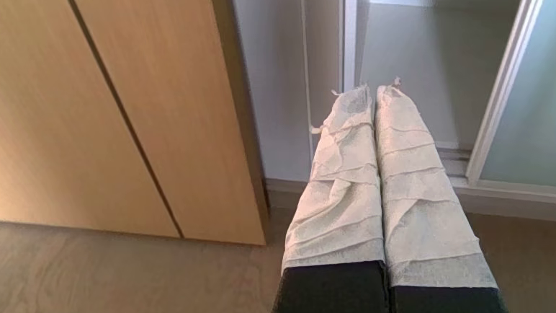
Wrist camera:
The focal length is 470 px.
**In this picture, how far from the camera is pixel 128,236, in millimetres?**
913 millimetres from the camera.

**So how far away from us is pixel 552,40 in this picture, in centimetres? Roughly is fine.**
The depth is 59 centimetres.

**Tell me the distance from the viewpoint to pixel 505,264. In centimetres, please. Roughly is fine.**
Around 81 centimetres.

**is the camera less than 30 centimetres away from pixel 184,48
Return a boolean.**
False

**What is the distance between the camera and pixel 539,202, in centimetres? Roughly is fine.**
Close to 83 centimetres.

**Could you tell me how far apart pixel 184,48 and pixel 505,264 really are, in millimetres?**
It's about 664 millimetres.

